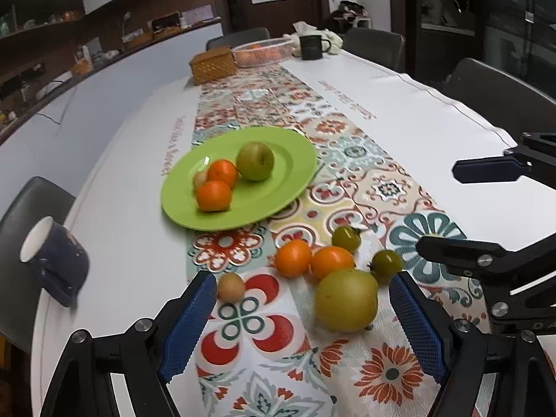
Is the green apple at pixel [255, 161] too wide for gripper fingers that max out at 2.1cm? True or false? Answer: True
In the image, to move the small tan fruit at pixel [230, 287] to the black mug, is the direction down or up? Answer: Up
Is the wicker box at pixel [213, 64] farther from the camera than the green plate at pixel [265, 207]? Answer farther if so, closer if not. Answer: Farther
To put the black mug where the wicker box at pixel [213, 64] is, should it go right or left in the photo? Answer: Left
Along the camera's depth axis, is the big yellow-green apple at pixel [346, 300] farther or closer than the green apple at pixel [255, 161]? Answer: Closer
To end up at the wicker box at pixel [213, 64], does the small tan fruit at pixel [230, 287] have to move farther from the camera or closer to it? Answer: Farther
